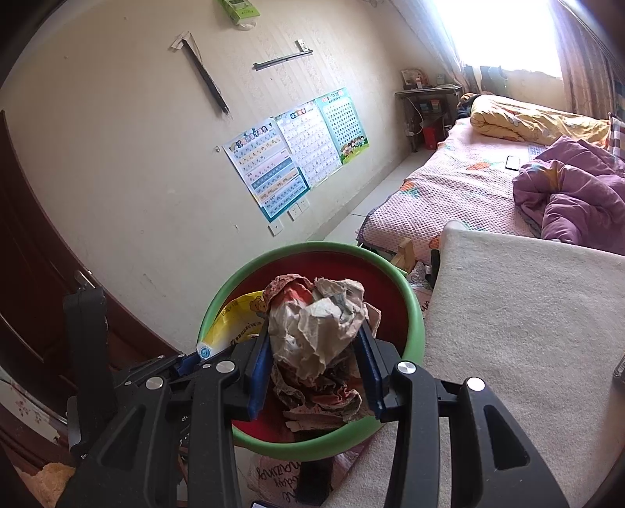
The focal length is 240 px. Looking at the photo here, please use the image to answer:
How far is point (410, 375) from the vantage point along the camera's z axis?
0.069 meters

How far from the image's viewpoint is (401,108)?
210.2 cm

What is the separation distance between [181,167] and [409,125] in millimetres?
2373

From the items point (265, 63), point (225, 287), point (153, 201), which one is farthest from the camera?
point (265, 63)

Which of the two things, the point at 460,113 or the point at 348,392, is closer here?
the point at 348,392

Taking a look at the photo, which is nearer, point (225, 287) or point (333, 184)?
point (225, 287)

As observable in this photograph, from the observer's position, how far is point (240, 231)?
4.590ft

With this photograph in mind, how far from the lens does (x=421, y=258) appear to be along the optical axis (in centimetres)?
74.2

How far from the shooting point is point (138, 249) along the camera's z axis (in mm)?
1025

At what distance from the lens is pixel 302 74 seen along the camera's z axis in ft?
4.306

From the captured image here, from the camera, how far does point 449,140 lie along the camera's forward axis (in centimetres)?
122.5

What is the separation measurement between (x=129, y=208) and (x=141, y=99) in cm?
59.2

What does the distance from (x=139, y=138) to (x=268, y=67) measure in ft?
3.000

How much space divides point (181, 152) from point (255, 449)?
132.4 cm

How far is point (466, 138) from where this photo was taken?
1.179 meters

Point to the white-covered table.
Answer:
(527,313)

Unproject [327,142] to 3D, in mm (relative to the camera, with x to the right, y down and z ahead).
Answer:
(105, -900, 1627)

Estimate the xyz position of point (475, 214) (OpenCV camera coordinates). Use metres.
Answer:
(0.598, -0.180, 0.725)

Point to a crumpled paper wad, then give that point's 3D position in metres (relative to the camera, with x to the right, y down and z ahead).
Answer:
(316, 328), at (0.002, 0.027, 0.098)
